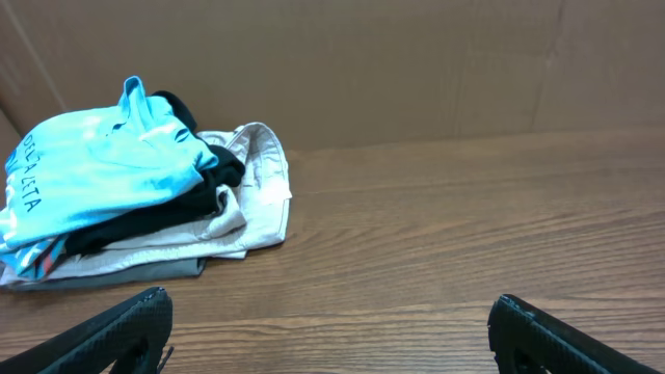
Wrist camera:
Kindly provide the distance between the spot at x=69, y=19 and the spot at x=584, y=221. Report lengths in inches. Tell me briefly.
distance from the spot at x=69, y=19 to the spot at x=584, y=221 is roughly 29.2 inches
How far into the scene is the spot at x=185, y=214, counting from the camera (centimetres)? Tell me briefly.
From the viewpoint of this photo, the spot at x=185, y=214 is 34.2 centimetres away.
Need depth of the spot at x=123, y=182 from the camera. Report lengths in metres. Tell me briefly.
The estimated depth of the spot at x=123, y=182 from the camera is 0.320 metres.
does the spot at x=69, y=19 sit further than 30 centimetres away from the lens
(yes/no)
yes
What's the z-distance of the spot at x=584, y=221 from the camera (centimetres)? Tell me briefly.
The camera is separated from the spot at x=584, y=221 by 38.4 centimetres.
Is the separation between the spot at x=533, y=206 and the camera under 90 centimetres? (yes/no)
yes
